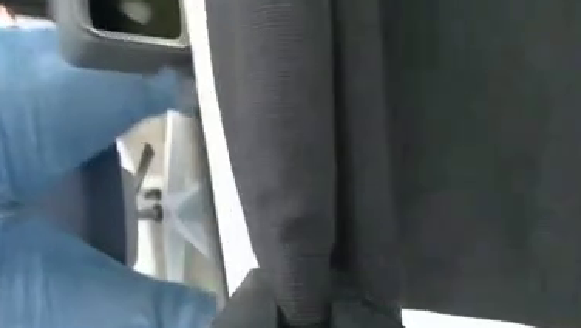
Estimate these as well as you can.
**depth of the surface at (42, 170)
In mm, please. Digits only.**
771

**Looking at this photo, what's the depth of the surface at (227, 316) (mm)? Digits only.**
78

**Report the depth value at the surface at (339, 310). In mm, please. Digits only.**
83

